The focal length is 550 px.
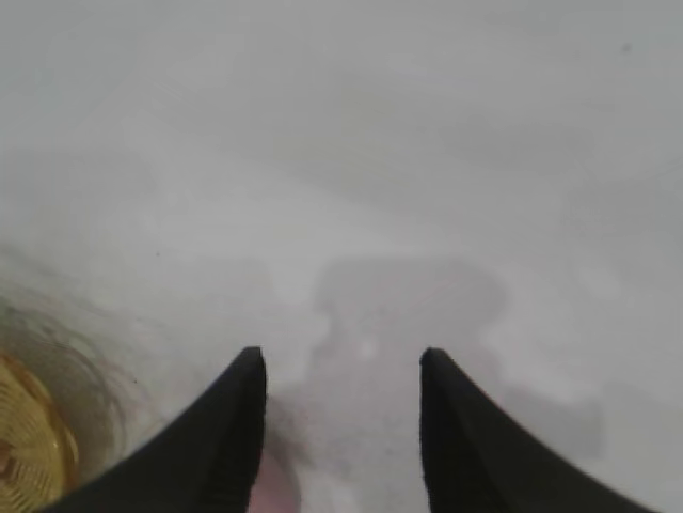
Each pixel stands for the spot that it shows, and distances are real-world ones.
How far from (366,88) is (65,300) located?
0.563ft

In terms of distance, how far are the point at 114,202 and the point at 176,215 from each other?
32 millimetres

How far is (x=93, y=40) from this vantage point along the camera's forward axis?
0.917 feet

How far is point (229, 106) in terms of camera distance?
26.3 cm

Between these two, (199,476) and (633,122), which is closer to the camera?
(199,476)

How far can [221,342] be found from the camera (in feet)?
0.80

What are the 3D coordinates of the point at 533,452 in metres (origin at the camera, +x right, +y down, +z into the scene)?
(0.027, 0.030, 0.081)

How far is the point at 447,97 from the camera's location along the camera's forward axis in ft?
0.81

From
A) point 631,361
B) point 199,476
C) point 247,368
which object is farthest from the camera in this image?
point 631,361

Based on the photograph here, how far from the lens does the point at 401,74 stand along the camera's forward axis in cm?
25.3

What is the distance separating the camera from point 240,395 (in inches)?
3.77

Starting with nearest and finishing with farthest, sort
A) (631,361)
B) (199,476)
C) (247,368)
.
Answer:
(199,476)
(247,368)
(631,361)

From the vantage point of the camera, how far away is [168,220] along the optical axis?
0.843ft

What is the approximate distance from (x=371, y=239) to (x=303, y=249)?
3.1cm

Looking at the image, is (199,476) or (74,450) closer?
(199,476)

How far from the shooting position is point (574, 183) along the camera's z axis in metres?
0.23

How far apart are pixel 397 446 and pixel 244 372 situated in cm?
14.1

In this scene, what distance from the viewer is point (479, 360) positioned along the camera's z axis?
8.89 inches

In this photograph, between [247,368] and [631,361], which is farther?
[631,361]

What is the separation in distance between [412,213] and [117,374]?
151mm

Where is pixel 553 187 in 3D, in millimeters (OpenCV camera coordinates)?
(89, -25, 235)

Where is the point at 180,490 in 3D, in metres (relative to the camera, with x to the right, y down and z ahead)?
(-0.021, 0.031, 0.069)

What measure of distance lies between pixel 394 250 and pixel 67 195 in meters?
0.16
